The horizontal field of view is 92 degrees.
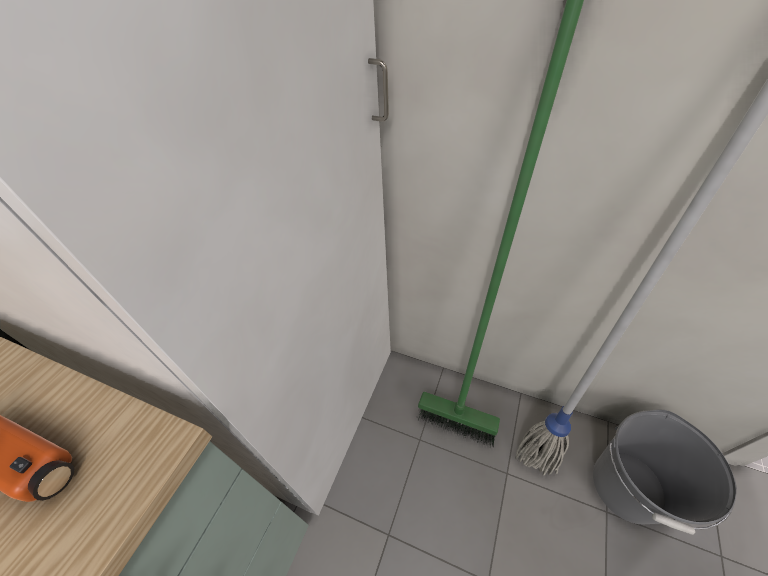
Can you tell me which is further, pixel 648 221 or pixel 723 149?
pixel 648 221

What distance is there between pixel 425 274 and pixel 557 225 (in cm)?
40.0

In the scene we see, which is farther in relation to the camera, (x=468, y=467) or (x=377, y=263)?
(x=468, y=467)

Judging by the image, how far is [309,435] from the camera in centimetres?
86.0

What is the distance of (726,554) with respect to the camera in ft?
3.476

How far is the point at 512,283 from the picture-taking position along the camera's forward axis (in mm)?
1009

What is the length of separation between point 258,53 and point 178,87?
119 millimetres

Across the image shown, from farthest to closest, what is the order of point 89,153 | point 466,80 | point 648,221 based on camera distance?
point 648,221 → point 466,80 → point 89,153

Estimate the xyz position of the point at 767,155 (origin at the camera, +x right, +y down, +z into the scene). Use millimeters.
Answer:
(617, -213, 598)

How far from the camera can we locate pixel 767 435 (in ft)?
3.440

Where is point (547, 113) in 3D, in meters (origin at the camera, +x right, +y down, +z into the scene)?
(0.273, -0.292, 0.621)

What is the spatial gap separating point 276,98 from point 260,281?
0.772ft

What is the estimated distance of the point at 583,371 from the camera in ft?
3.829

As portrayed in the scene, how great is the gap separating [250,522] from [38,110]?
0.723m

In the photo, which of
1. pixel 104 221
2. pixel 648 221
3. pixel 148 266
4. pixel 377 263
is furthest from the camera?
pixel 377 263

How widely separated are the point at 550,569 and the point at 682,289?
848 mm

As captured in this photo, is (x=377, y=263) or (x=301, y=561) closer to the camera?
(x=377, y=263)

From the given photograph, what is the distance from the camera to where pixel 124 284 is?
329 mm

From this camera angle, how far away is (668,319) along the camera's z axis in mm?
902

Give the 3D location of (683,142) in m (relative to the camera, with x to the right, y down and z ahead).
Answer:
(0.506, -0.246, 0.628)

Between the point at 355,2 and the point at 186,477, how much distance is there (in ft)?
2.354

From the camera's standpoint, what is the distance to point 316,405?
0.851 meters

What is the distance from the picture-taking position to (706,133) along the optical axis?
607mm
